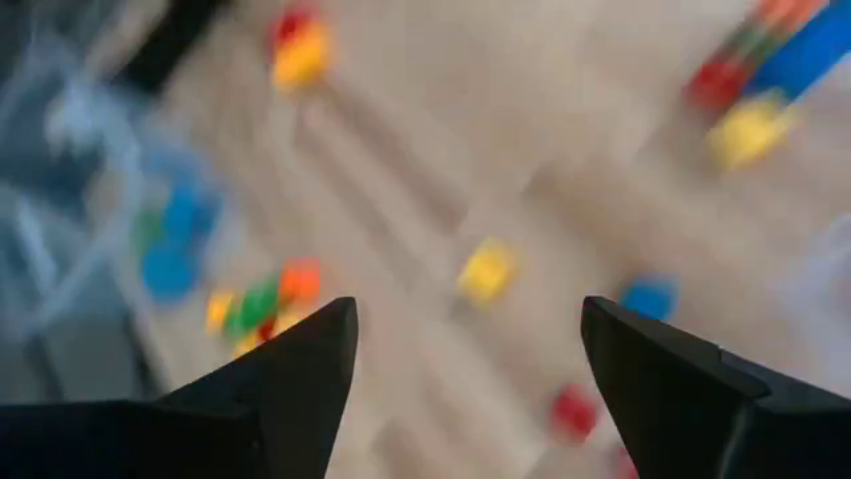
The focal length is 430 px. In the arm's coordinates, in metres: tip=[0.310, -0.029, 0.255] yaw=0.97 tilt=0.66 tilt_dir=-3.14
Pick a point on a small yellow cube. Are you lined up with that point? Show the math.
Small yellow cube: pixel (486, 277)
Where the gripper would land if lowered straight down: (579, 313)
Offset right in the image ≈ -0.076 m
Offset up in the image ≈ 0.031 m
Image right, in the arm's axes = (cos(yaw), sin(yaw)) = (cos(0.97), sin(0.97)) = (0.565, 0.825)
Image up, in the arm's axes = (-sin(yaw), cos(yaw)) = (-0.825, 0.565)
Move = offset right · image right + offset up · image up = -0.076 · (0.565, 0.825) + 0.031 · (-0.825, 0.565) = (-0.069, -0.045) m
Goal = tip + move = (0.310, -0.029) + (-0.069, -0.045) = (0.241, -0.074) m
Length of the move = √((-0.069)² + (-0.045)²) = 0.082 m
Lined up (within 0.02 m)? 0.082 ≥ 0.02, so no
